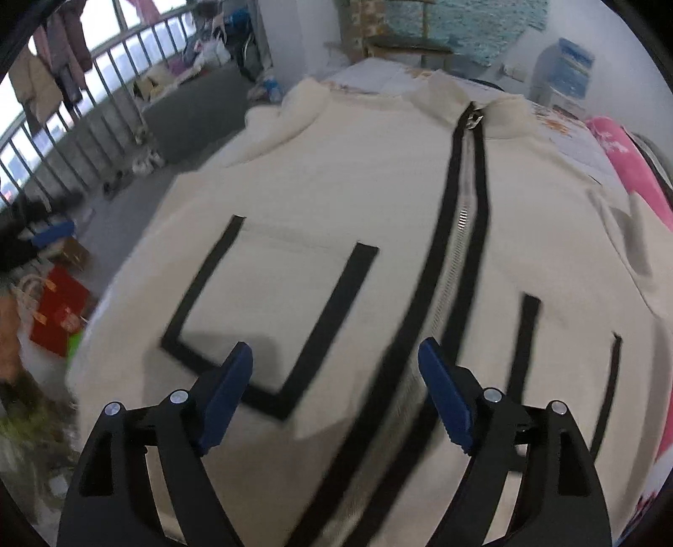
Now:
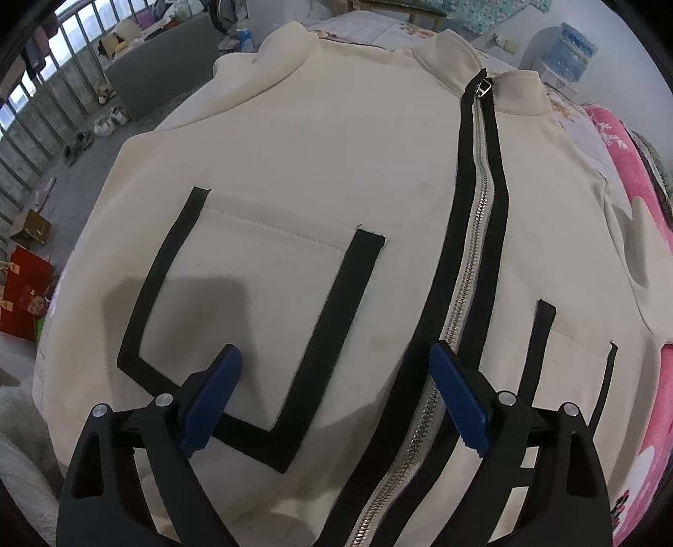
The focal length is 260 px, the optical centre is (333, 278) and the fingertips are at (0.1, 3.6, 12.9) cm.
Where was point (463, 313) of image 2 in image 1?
[446, 308]
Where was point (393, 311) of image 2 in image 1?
[381, 307]
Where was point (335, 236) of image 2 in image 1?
[339, 248]
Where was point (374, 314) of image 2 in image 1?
[365, 311]
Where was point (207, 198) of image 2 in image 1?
[243, 224]
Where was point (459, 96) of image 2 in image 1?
[451, 131]
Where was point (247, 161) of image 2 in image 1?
[274, 195]
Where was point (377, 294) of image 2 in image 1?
[369, 293]
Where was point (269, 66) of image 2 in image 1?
[291, 118]
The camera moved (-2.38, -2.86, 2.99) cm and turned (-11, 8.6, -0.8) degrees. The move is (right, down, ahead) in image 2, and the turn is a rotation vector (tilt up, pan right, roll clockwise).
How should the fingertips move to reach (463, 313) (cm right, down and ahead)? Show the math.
Same point in image 1: (446, 308)
Lens distortion: large, but it mostly cancels out here
Corrected for the turn = (446, 308) rotated by (11, -8.6, 0.8) degrees = (402, 259)
Disparity in x = 402 − 463 = -61 px
Pixels from centre = 402 − 333 = 69 px
Depth = (focal length × move right − pixels from centre × move ahead) / disparity = (260 × (-2.38) − 69 × 2.99) / (-61) = (-618.8 − 206.31) / (-61) = -825.11 / (-61) = 13.5 cm
Right of the camera ≈ 7.5 cm
Down from the camera ≈ 2.0 cm
Offset = (right, down, depth) − fingertips = (7.5, 2.0, 13.5) − (0.1, 3.6, 12.9) = (7.4, -1.6, 0.6) cm
Between the fingers? no
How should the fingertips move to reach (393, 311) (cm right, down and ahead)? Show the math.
Same point in image 1: (381, 307)
Lens distortion: small
Corrected for the turn = (381, 307) rotated by (11, -8.6, 0.8) degrees = (341, 257)
Disparity in y = 257 − 311 = -54 px
Pixels from centre = 257 − 278 = -21 px
Depth = (focal length × move down − pixels from centre × move ahead) / disparity = (260 × (-2.86) − (-21) × 2.99) / (-54) = (-743.6 − (-62.79)) / (-54) = -680.81 / (-54) = 12.6 cm
Right of the camera = (x − centre x) × depth / focal length = (393 − 333) × 12.6 / 260 = 2.9 cm
Down from the camera = (y − centre y) × depth / focal length = (311 − 278) × 12.6 / 260 = 1.6 cm
Offset = (right, down, depth) − fingertips = (2.9, 1.6, 12.6) − (0.1, 3.6, 12.9) = (2.8, -2.0, -0.3) cm
Between the fingers? no
